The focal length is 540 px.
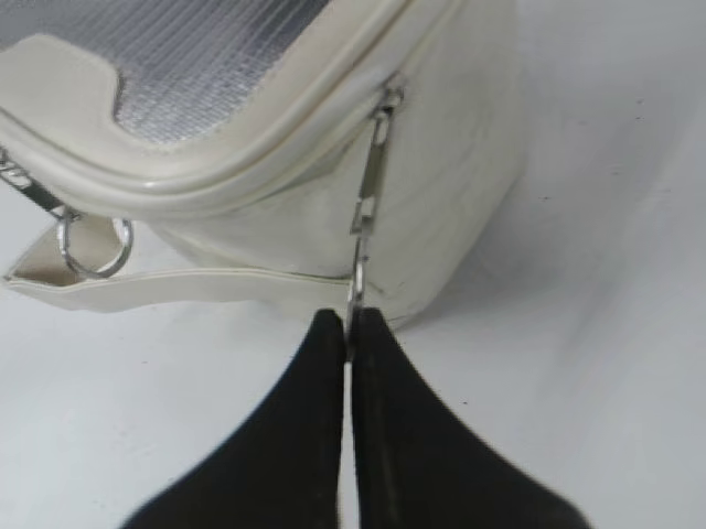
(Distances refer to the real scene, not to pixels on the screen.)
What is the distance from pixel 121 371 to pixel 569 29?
0.297 metres

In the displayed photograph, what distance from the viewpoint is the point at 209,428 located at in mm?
255

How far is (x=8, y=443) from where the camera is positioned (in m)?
0.289

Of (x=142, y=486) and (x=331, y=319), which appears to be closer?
(x=331, y=319)

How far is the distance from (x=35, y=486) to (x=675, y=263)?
31.7cm

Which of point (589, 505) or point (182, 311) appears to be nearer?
point (589, 505)

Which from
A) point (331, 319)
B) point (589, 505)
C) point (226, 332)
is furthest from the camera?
point (226, 332)

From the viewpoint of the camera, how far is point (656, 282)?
0.224 metres

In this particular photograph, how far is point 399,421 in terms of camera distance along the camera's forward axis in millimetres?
77

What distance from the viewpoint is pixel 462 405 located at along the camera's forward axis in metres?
0.227

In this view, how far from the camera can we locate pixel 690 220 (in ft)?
0.755

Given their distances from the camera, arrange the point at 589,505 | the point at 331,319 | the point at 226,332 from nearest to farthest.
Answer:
the point at 331,319, the point at 589,505, the point at 226,332

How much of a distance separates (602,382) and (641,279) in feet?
0.154

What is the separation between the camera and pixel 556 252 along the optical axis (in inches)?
9.49

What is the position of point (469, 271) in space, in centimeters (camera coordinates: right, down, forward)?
(5.3, 1.3, 25.0)

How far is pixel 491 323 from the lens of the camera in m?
0.237

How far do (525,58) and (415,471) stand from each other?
0.270m

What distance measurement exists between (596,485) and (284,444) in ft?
0.568

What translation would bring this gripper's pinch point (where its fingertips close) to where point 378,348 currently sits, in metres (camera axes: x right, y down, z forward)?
(0.005, -0.006, -0.023)

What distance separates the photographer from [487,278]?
24.6 cm

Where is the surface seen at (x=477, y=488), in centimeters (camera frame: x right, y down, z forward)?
(1.4, 2.7, 6.1)

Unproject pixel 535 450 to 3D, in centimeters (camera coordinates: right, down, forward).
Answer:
(7.0, 8.0, 21.1)

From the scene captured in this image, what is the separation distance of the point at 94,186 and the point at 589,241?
0.198 meters

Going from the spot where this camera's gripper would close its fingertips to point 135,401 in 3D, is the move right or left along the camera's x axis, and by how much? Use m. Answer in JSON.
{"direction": "left", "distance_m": 0.110}

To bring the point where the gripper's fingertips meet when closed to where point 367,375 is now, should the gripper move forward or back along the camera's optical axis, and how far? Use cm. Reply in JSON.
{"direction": "back", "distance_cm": 3.0}

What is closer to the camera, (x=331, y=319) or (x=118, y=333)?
(x=331, y=319)

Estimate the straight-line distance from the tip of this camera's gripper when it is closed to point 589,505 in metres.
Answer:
0.134
